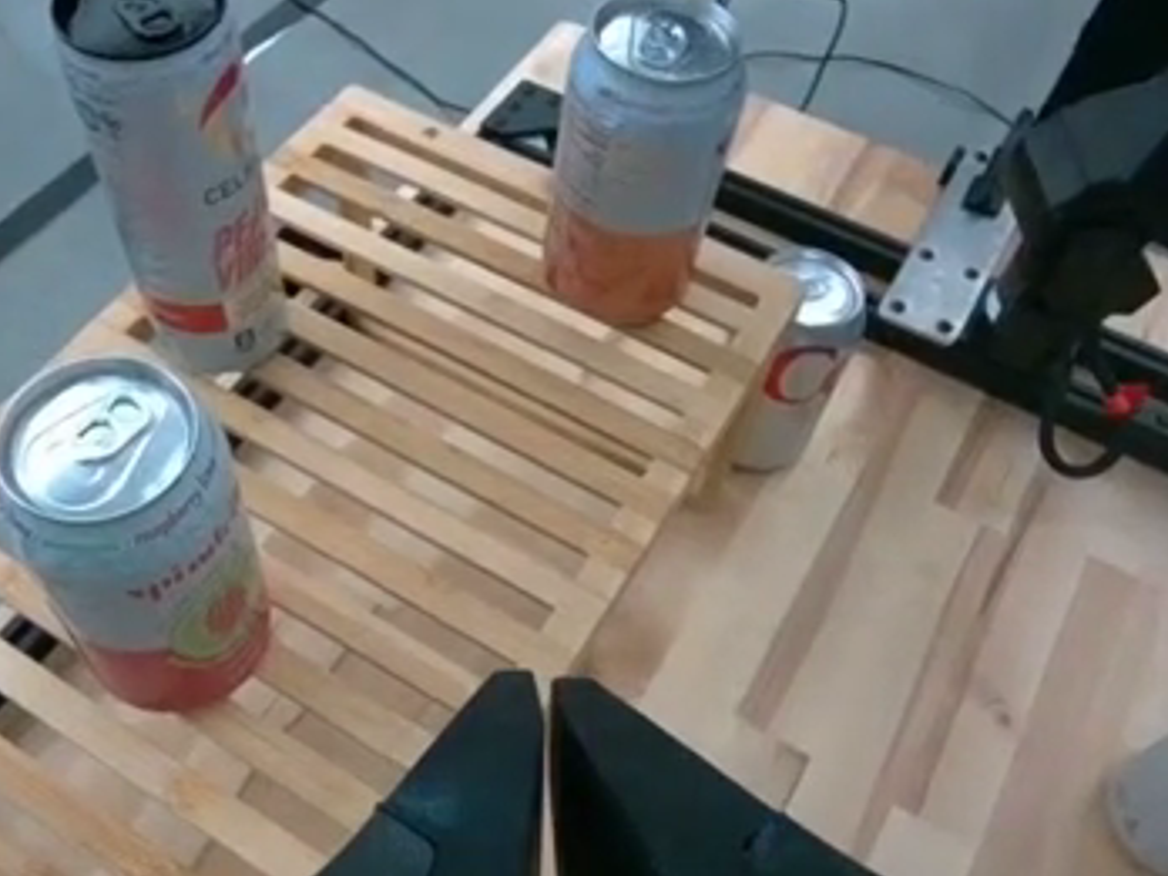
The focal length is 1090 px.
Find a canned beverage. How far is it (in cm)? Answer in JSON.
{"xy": [149, 35], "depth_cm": 32.8}
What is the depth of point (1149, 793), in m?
0.499
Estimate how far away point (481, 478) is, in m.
0.427
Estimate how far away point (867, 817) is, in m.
0.532
